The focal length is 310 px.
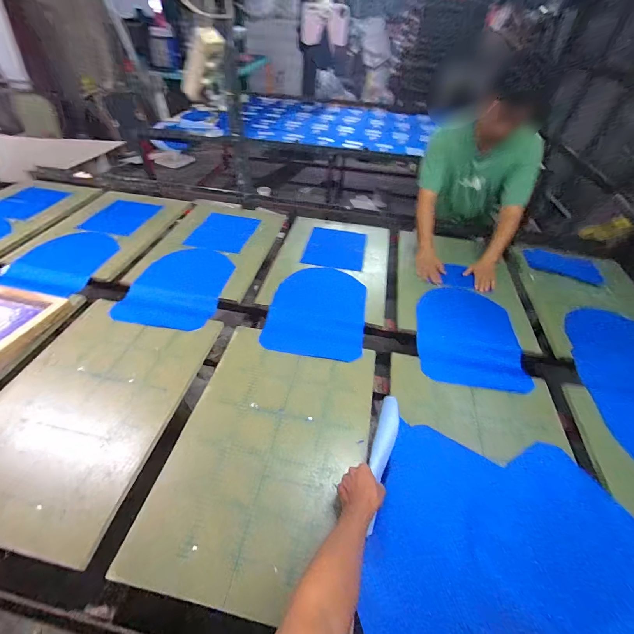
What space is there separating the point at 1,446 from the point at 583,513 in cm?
132.9

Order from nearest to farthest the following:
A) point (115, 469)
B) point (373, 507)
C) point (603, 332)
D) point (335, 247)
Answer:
point (373, 507), point (115, 469), point (603, 332), point (335, 247)

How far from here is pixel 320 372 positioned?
897 millimetres

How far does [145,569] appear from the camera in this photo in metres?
0.560

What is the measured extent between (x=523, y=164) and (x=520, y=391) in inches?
32.47

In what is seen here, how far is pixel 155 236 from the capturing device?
134.7 cm

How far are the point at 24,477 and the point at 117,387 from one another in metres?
0.242

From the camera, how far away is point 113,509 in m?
0.644

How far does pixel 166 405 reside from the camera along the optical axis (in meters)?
0.795

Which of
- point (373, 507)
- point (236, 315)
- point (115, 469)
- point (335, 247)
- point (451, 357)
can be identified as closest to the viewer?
point (373, 507)

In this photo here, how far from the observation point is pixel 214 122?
2.416m

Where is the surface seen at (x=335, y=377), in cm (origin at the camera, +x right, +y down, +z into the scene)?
(5.4, 17.5, 89.1)

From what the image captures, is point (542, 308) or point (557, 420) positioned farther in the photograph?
point (542, 308)

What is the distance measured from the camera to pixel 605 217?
63.89 inches

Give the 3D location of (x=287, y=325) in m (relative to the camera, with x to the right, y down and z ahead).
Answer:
(-0.095, 0.027, 1.014)

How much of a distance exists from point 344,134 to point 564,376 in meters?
2.213

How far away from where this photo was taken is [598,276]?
1.252 m

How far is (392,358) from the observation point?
0.934 metres

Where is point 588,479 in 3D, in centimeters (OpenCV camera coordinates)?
(62.5, 37.3, 71.4)

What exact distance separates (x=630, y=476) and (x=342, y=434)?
683mm

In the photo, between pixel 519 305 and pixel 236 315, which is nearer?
pixel 519 305

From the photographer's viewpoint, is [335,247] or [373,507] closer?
[373,507]

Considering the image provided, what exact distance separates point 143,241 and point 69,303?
407 mm
